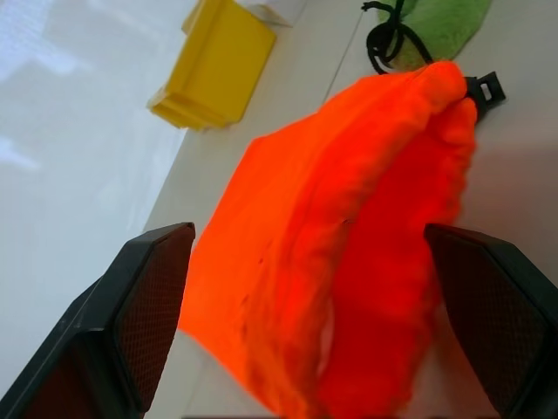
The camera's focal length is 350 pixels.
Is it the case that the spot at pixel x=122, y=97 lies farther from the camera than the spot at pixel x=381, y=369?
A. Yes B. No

A

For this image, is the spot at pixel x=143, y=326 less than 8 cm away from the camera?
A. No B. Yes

B

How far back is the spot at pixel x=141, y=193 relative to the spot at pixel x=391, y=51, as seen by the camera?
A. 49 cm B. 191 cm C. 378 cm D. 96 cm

A

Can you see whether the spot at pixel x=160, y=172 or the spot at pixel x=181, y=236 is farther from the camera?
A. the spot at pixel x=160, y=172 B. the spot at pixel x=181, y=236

A

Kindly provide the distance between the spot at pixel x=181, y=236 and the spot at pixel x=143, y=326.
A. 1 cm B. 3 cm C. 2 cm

B

